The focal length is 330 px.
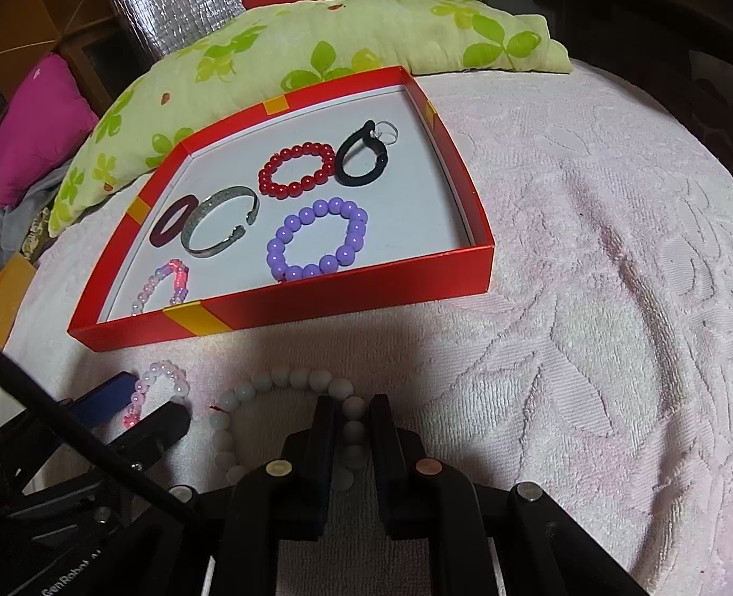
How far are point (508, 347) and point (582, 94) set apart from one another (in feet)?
1.148

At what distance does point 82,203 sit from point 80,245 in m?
0.136

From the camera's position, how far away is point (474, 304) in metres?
0.138

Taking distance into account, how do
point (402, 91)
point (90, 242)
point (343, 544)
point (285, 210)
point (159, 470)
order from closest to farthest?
1. point (343, 544)
2. point (159, 470)
3. point (285, 210)
4. point (402, 91)
5. point (90, 242)

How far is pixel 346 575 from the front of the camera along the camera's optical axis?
8.5 centimetres

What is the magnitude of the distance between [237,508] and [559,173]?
9.60 inches

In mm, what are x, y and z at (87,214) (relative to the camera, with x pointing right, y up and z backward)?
(-476, 156, -399)

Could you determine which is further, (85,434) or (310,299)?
(310,299)

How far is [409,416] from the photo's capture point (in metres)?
0.116

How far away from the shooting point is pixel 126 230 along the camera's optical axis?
0.230 m

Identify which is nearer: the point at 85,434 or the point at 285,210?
the point at 85,434

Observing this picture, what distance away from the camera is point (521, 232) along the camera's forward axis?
159 mm

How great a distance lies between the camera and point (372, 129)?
0.228m

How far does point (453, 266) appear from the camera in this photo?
0.124 m

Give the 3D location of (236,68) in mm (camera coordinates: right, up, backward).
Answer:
(-158, 294, -315)

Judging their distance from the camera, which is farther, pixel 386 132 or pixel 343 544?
pixel 386 132

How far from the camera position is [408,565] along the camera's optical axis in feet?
0.277

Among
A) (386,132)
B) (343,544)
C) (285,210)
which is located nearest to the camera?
(343,544)

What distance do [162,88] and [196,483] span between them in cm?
48.7

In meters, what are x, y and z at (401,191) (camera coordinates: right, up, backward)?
(0.021, 0.063, -0.187)

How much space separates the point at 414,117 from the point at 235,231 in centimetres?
17.1

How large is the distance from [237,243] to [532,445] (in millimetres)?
190

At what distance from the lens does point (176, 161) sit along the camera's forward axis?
0.303 m
